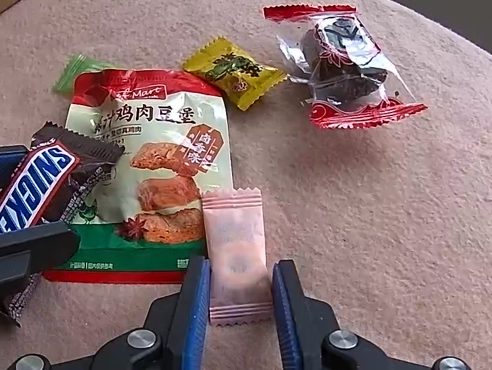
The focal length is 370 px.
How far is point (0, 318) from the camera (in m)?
0.112
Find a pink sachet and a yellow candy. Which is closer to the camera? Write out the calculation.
Pink sachet: at (232, 212), depth ≈ 13.2 cm
Yellow candy: at (219, 62), depth ≈ 17.3 cm
Depths: 13.2 < 17.3
Closer to the camera: pink sachet
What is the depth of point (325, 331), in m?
0.083
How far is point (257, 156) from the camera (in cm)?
15.4
